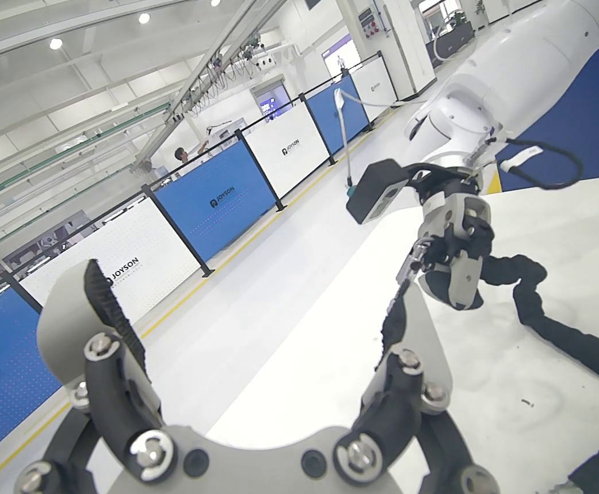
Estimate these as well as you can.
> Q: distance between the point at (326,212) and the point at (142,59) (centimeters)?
474.0 centimeters
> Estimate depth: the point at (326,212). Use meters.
3.048 meters
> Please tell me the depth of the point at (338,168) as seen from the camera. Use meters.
4.438 meters
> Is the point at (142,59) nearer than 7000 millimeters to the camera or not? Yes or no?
yes
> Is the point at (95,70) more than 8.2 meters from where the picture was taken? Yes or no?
no
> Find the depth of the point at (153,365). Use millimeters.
1927 millimeters
